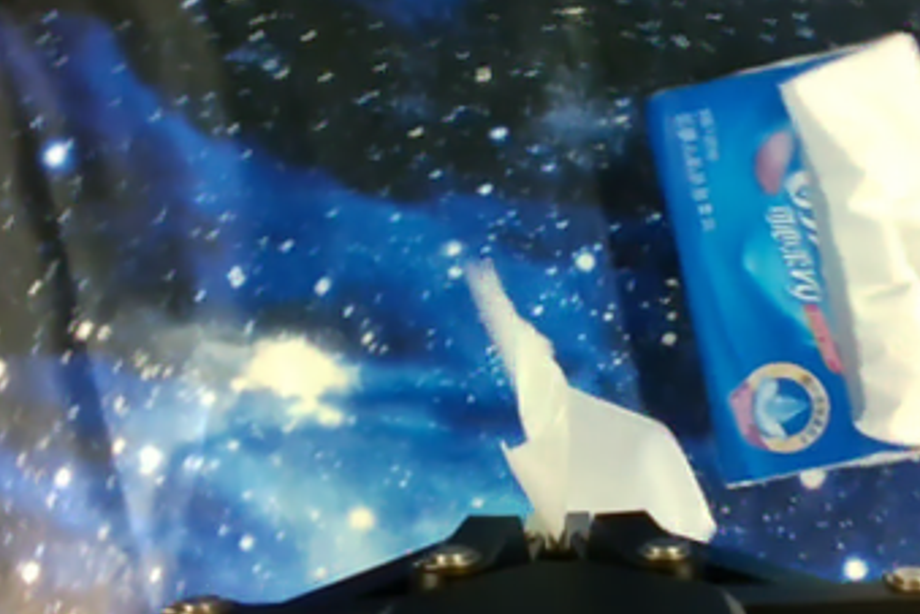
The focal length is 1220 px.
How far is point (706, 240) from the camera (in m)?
0.417
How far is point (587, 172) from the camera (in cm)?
46.2
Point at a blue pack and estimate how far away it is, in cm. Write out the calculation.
Location: (734, 177)
Opposite edges: (726, 79), (817, 468)
Apparent size = √((817 - 726)² + (468 - 79)²) = 400 px
Real size ≈ 13.5 cm
Depth = focal length × real size / apparent size = 1220 × 13.5 / 400 = 41.2 cm
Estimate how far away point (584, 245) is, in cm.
46.4
